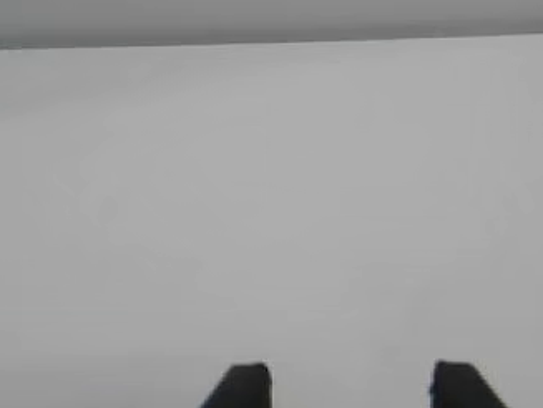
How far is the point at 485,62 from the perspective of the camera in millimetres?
343

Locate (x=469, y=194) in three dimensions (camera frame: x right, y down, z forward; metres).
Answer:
(0.067, -0.003, 0.285)

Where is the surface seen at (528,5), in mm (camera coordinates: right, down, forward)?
(107, -82, 351)

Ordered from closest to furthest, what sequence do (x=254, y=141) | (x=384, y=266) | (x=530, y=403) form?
1. (x=530, y=403)
2. (x=384, y=266)
3. (x=254, y=141)

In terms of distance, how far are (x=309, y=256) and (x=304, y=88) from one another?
93 millimetres

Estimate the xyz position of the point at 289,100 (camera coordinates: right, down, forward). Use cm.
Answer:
(0.7, -4.0, 33.1)

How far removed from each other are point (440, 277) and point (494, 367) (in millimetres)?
36

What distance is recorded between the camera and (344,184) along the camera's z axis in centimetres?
29.2

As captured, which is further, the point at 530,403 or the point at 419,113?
the point at 419,113

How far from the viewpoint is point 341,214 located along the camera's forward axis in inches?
11.07

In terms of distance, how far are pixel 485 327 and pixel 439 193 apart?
60mm

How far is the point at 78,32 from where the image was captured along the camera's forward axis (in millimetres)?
359

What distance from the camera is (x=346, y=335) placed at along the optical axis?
0.241m

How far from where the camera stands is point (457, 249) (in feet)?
0.870

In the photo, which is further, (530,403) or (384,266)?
(384,266)

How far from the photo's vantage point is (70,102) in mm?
337

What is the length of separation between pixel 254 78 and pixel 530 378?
0.171 metres

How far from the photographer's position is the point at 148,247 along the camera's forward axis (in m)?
0.274

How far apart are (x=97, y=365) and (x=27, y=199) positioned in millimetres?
79

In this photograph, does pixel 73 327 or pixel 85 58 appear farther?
pixel 85 58

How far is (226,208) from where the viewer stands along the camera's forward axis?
0.287 meters

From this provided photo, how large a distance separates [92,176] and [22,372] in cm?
8.4

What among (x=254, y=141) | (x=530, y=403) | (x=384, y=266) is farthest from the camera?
(x=254, y=141)
